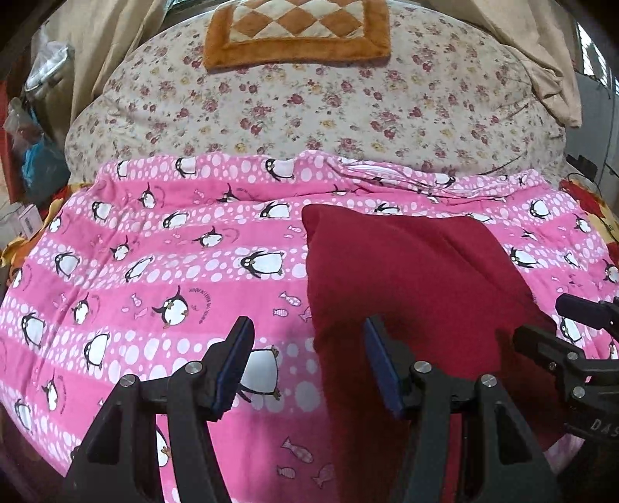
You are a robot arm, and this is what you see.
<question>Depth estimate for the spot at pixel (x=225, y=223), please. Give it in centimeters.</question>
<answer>Estimated at 35.8 centimeters.</answer>
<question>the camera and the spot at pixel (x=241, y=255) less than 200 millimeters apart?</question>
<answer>No</answer>
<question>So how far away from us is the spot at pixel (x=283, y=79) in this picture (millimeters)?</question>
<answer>Maybe 368 millimeters.</answer>
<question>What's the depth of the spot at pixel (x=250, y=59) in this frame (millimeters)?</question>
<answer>The camera is 339 millimeters from the spot at pixel (x=250, y=59).</answer>
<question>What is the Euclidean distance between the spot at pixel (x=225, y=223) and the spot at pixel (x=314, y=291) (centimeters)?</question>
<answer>Around 25.2 centimeters, point to point.</answer>
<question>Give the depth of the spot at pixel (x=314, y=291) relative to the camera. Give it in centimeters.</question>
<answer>It's 16.2 centimeters away.</answer>
